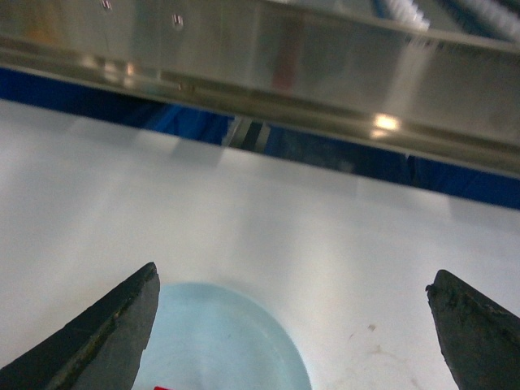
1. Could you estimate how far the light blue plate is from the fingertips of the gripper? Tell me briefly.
Something like 7.1 inches.
